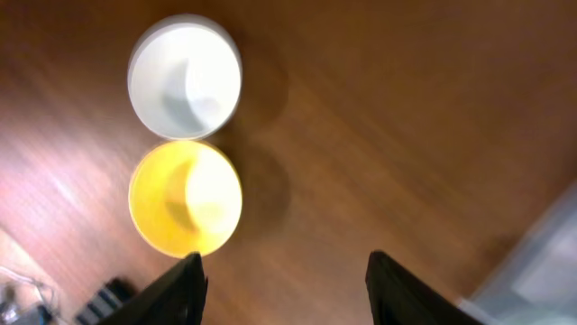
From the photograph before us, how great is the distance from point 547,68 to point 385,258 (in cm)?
35.6

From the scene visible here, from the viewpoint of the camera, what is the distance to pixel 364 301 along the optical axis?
0.329 meters

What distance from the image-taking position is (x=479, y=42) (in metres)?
0.314

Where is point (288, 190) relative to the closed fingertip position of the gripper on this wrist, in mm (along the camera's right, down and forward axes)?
(0, -3, 240)

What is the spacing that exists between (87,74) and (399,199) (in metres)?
0.400

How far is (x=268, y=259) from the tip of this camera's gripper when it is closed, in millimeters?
256

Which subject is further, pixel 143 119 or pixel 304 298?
pixel 304 298

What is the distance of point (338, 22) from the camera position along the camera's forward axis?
1.074ft

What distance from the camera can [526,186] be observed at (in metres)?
0.311

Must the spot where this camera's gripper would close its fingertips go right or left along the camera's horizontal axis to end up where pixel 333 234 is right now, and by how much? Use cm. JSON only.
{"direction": "right", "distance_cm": 5.0}

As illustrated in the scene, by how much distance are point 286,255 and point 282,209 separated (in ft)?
0.174

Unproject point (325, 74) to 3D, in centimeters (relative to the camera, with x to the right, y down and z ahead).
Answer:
(4.0, -10.0, 32.9)

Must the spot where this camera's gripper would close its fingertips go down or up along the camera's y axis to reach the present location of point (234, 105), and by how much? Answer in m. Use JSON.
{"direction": "up", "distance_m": 0.098}

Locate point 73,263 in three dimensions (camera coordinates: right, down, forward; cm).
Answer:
(-26.9, 12.4, 36.1)

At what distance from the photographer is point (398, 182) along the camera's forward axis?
324 mm

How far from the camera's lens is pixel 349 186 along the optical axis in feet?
1.078

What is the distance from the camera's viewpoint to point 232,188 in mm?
338

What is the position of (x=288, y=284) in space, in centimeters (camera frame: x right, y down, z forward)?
(-0.2, 14.0, 33.7)

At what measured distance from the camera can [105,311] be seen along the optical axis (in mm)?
342

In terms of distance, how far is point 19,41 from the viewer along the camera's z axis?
363 millimetres

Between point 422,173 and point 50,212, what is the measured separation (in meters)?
0.450

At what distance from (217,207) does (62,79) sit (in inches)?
9.88

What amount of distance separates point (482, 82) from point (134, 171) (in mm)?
409

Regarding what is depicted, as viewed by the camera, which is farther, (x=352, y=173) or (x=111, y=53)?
(x=111, y=53)

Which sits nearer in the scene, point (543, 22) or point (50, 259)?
point (543, 22)
